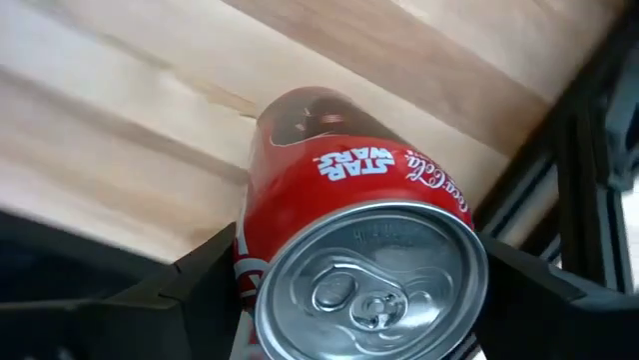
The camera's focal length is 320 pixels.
The red Coke can seen at [362, 263] sits 3.7 centimeters from the gripper's fingertips.
